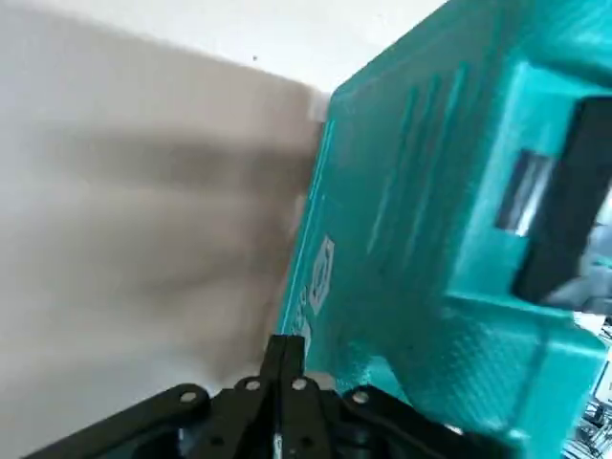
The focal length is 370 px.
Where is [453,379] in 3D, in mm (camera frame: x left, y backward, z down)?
(-35, -89, 35)

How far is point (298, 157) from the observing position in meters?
0.331

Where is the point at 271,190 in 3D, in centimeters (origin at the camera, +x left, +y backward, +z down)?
(3.2, -32.5, -3.8)

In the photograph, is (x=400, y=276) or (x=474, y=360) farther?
(x=400, y=276)

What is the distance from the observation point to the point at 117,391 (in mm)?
296

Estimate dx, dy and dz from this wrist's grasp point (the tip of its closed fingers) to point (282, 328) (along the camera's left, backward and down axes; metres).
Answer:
(0.013, -0.165, 0.030)

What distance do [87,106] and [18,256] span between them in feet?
0.341

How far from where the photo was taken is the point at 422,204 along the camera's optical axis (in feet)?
0.370

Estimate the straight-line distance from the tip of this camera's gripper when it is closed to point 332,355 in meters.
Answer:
0.024

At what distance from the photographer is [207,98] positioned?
0.270 metres

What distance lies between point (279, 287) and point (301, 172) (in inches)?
4.41

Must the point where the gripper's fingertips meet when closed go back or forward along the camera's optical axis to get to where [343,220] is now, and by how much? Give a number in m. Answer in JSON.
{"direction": "forward", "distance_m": 0.041}

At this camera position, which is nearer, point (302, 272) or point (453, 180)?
point (453, 180)

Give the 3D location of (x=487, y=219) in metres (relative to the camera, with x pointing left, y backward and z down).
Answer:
(-0.044, -0.091, -0.004)

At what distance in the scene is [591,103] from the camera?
3.32 inches

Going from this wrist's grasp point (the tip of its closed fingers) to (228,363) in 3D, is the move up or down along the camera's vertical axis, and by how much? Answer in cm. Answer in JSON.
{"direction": "down", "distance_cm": 7.2}

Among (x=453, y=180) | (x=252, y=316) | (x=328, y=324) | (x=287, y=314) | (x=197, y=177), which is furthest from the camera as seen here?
(x=252, y=316)

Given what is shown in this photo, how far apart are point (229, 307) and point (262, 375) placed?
0.739 feet

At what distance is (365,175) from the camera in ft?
0.573

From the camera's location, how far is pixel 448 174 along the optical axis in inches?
3.99

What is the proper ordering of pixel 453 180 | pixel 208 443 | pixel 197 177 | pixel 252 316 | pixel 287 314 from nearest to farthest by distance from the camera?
1. pixel 208 443
2. pixel 453 180
3. pixel 197 177
4. pixel 287 314
5. pixel 252 316

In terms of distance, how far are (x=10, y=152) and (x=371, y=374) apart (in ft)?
0.769

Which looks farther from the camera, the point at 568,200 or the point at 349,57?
the point at 349,57

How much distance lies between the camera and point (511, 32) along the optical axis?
8.7cm

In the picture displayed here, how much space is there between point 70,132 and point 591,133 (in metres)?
0.260

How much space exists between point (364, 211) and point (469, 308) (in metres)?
0.081

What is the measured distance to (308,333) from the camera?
224 mm
